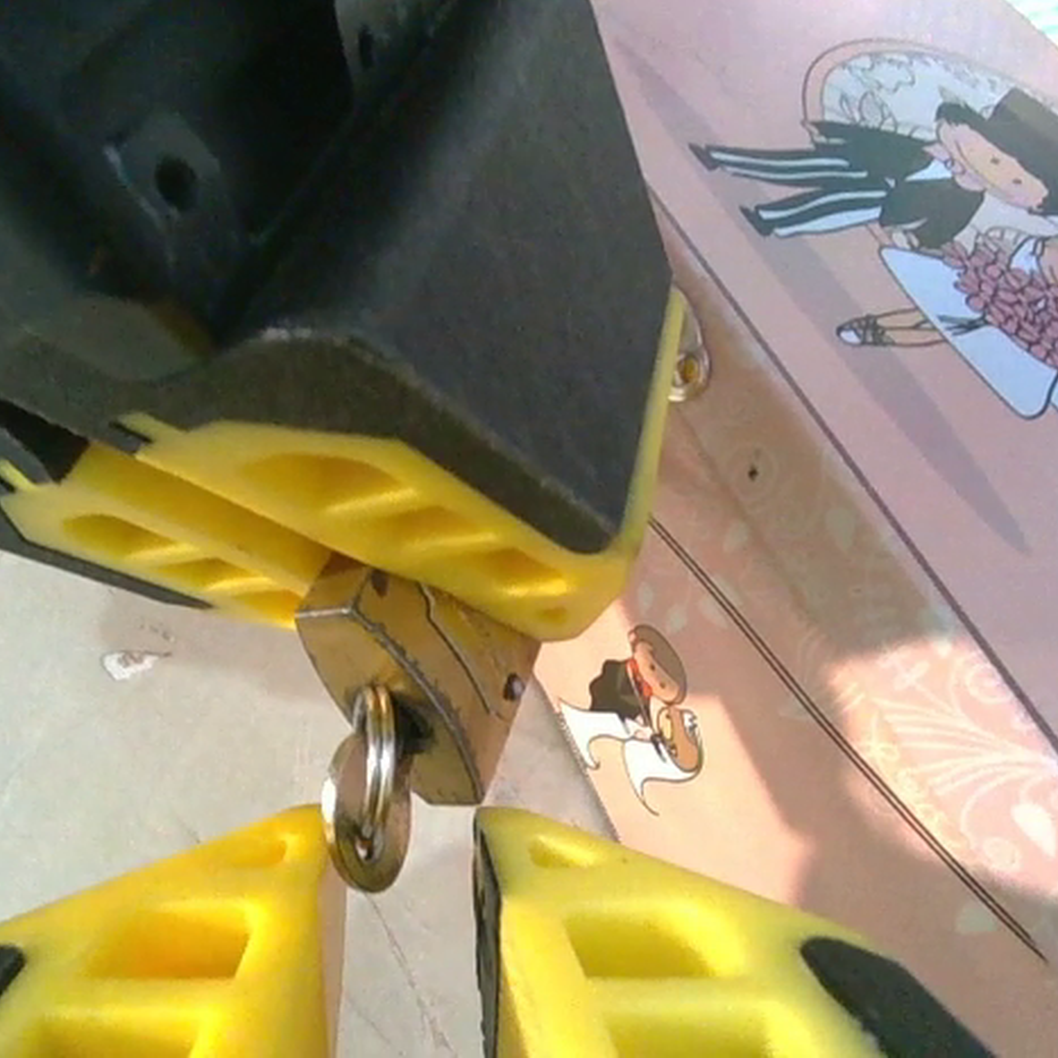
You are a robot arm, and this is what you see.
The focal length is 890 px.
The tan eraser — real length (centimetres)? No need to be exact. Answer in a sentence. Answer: This photo doesn't show any tan eraser.
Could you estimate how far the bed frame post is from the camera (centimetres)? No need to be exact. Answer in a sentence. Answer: This image doesn't seem to have a bed frame post in it.
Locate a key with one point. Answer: <365, 807>
